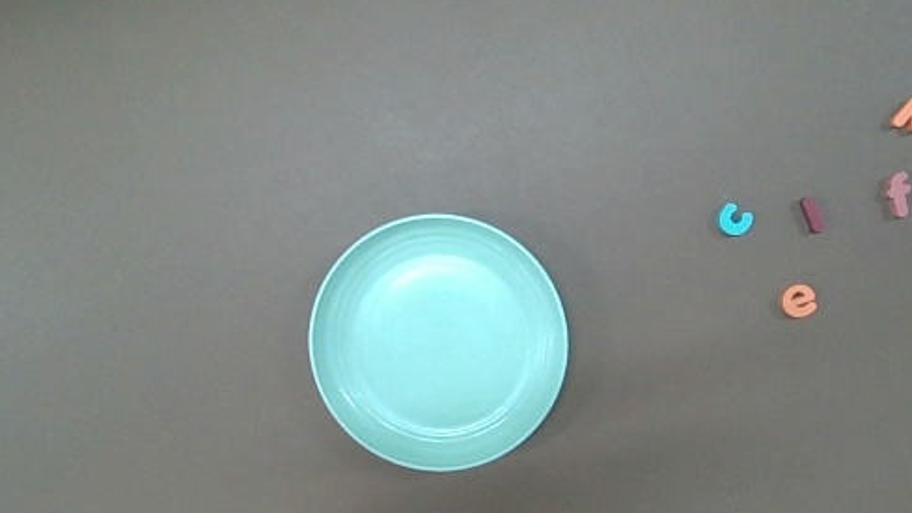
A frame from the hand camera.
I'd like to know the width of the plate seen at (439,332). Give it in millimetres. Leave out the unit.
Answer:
196
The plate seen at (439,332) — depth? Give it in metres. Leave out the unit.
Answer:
0.57
